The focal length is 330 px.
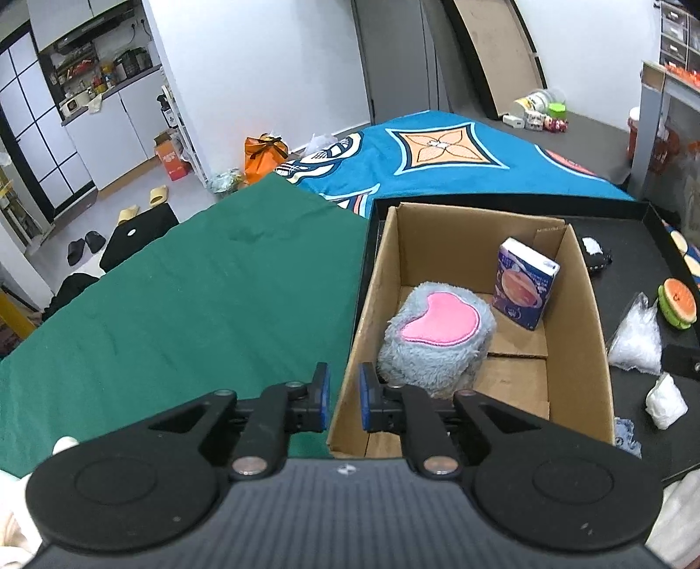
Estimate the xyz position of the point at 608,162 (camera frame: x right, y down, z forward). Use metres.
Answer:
(0.560, -0.274, 0.477)

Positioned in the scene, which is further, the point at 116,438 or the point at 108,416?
the point at 108,416

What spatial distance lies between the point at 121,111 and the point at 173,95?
108.1 cm

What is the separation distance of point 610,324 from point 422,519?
32.4 cm

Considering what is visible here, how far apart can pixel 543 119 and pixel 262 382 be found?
2.634 ft

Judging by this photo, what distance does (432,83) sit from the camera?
113.4 cm

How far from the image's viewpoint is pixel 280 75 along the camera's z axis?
1.227 m

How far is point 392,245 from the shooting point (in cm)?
25.1

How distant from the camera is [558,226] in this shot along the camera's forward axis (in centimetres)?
22.3

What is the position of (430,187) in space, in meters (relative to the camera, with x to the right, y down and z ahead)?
(0.124, -0.150, 0.444)

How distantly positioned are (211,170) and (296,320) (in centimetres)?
130.6

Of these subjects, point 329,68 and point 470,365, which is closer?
point 470,365

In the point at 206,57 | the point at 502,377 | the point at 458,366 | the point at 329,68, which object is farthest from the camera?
the point at 329,68

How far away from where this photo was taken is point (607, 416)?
0.126 metres

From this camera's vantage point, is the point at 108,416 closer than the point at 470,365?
No

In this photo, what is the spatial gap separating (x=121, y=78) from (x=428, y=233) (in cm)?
277.9

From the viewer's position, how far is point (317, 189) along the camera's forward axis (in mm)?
495

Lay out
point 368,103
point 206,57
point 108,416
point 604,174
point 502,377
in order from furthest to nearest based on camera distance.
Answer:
1. point 368,103
2. point 206,57
3. point 604,174
4. point 108,416
5. point 502,377

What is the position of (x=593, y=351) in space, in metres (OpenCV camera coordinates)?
(0.157, 0.038, 0.158)

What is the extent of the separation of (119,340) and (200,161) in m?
1.317

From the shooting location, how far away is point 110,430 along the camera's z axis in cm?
27.5

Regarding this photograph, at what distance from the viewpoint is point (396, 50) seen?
1161mm

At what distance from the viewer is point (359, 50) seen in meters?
1.325
